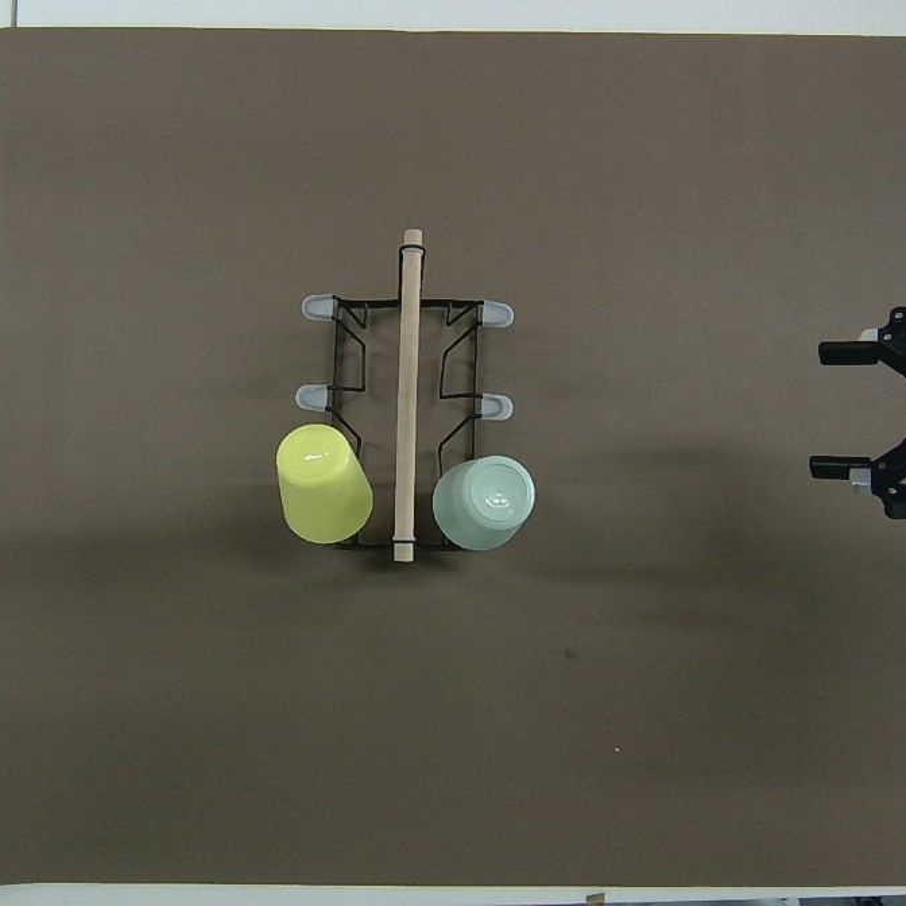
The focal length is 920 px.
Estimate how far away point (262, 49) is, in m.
0.894
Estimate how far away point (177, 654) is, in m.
0.835
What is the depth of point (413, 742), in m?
0.823
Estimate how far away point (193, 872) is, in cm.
81.2
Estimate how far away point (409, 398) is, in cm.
68.0
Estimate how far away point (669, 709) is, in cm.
82.9
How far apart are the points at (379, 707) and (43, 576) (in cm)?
32.8
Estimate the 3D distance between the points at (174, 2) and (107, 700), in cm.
66.9
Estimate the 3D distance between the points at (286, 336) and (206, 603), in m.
0.257
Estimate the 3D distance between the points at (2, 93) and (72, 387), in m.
0.294
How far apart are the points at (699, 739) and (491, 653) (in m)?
0.199
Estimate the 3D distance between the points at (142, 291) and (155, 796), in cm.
46.0
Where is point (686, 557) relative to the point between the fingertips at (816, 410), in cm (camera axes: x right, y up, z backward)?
-3.0, -13.2, -19.6
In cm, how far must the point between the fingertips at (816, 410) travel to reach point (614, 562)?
25.8
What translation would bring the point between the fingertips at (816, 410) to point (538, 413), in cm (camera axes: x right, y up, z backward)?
-16.3, 0.0, -20.8
